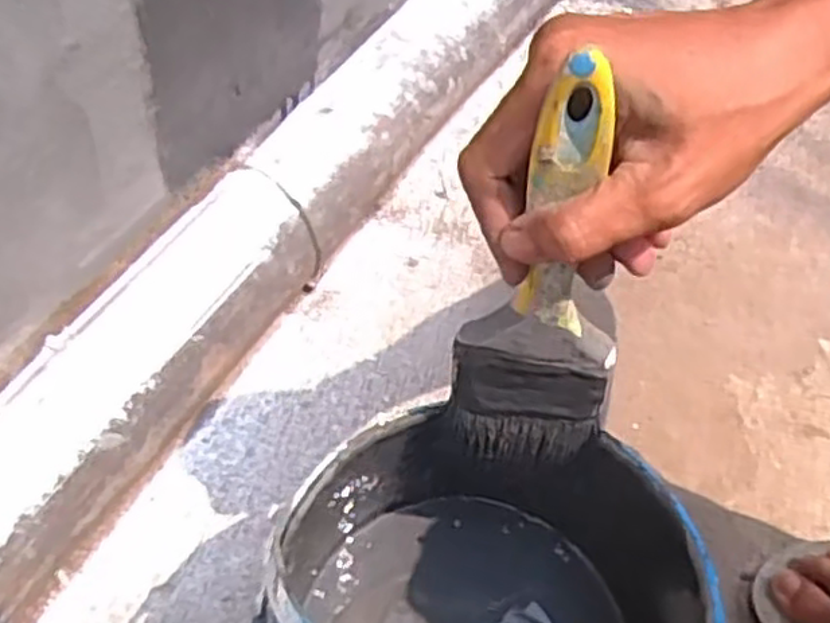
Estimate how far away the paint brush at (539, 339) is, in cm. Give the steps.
Edges: (576, 50), (544, 461)
True span across the line of sight ≈ 14.9 cm
Span in pixels = sqrt((576 - 544)^2 + (461 - 50)^2) = 412 px
Focal length ≈ 870 px
Distance = focal length * true span / span in pixels = 870 * 14.9 / 412 = 31.5 cm
